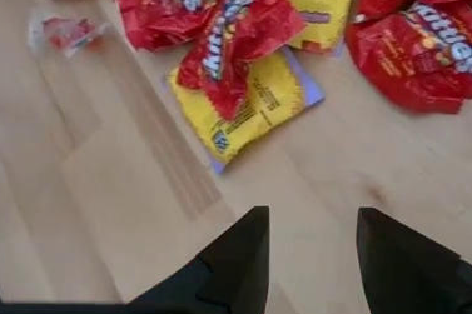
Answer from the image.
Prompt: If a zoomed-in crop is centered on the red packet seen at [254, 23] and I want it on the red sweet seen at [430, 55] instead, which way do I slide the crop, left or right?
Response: right

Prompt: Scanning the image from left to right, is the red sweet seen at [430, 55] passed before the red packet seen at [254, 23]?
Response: no

